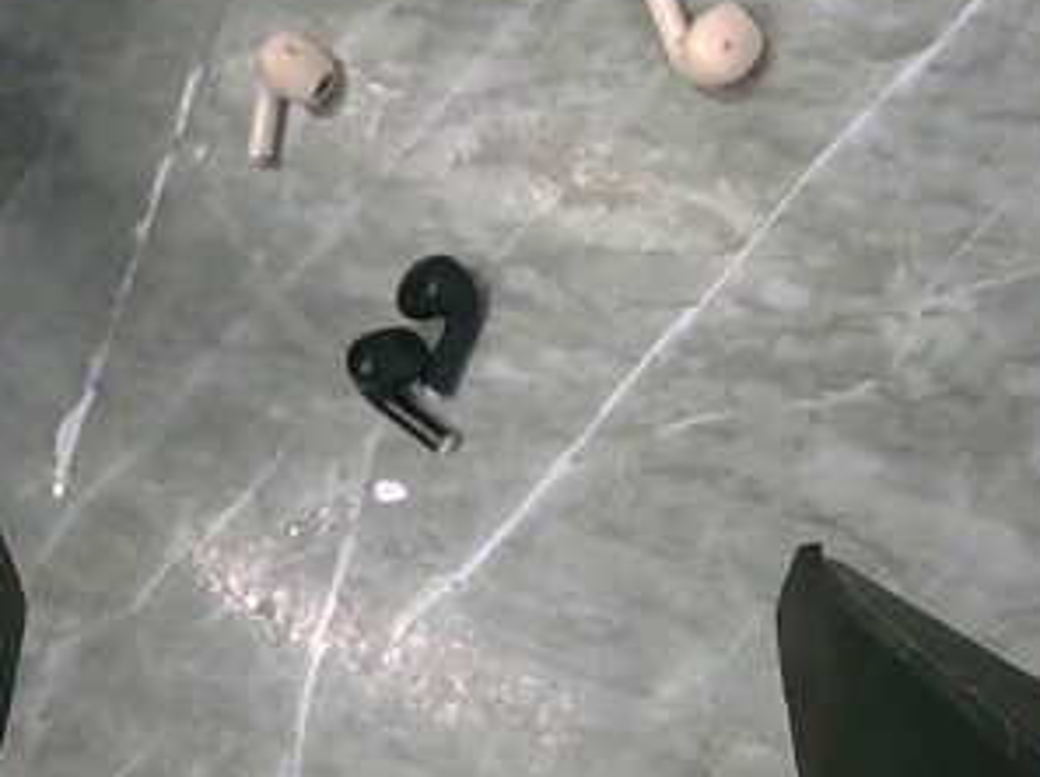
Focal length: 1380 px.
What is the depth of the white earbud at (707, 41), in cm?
30.4
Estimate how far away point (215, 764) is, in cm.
33.2
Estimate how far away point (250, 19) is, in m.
0.336
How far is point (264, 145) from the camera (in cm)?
32.9
